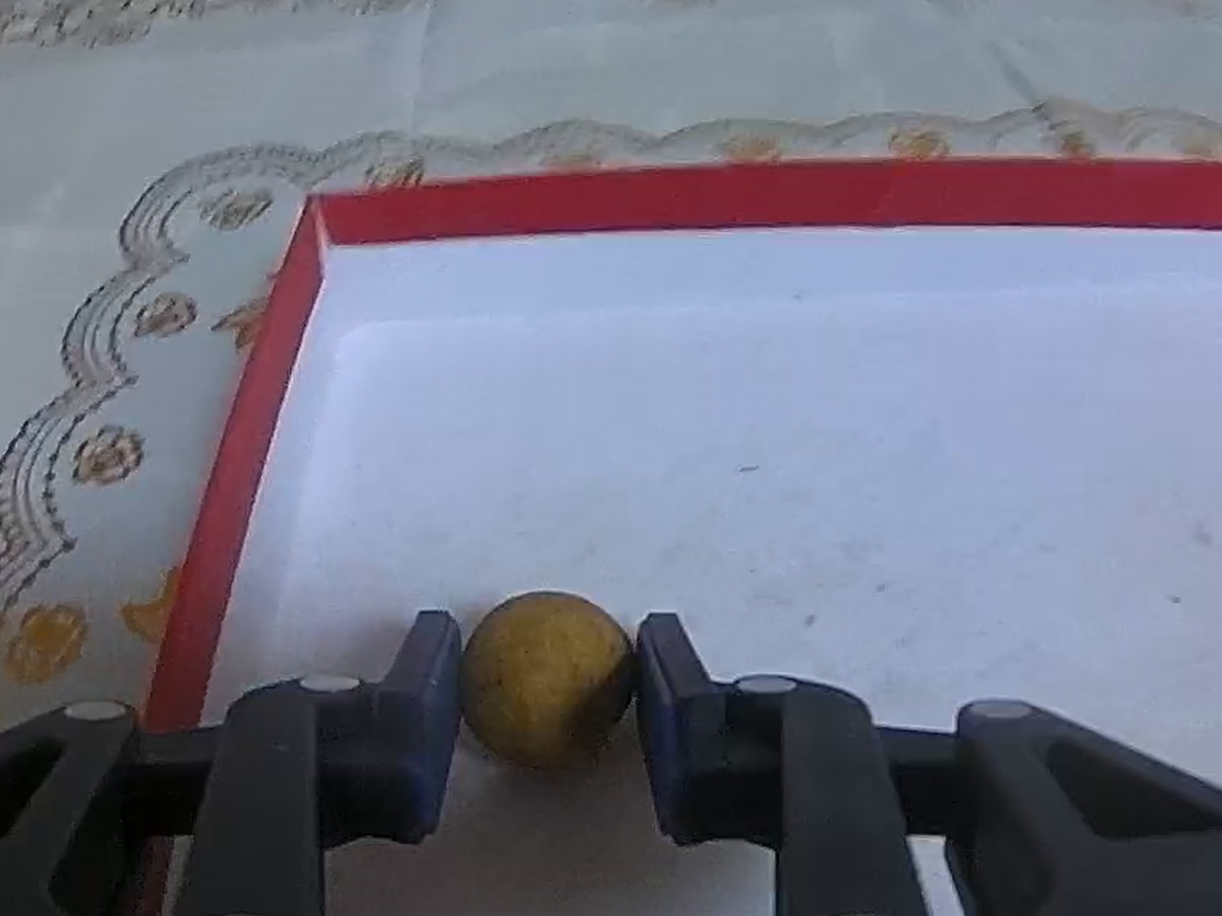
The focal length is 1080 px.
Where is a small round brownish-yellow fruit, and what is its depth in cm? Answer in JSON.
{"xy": [547, 661], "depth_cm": 14.7}
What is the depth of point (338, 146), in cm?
33.0
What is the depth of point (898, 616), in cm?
18.2
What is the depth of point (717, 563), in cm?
19.4
